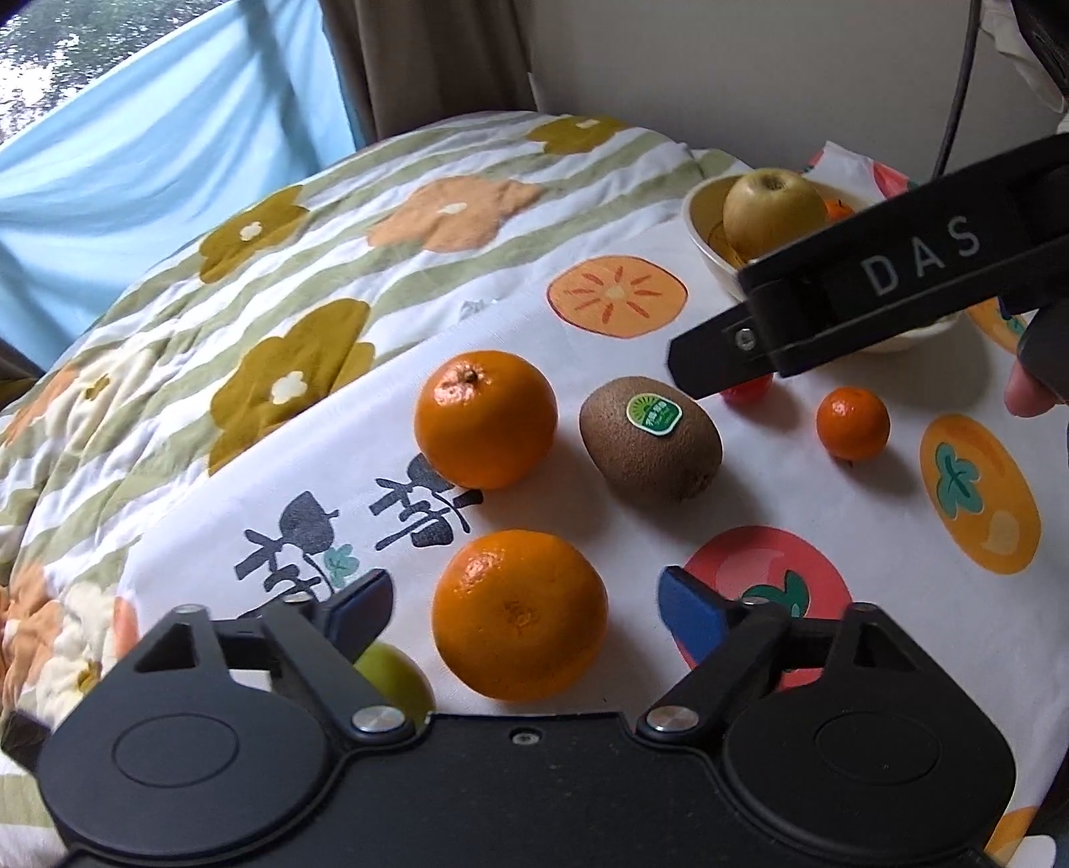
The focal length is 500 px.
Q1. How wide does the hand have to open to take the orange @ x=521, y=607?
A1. around 5.7 cm

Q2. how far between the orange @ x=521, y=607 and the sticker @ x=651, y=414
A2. around 9.0 cm

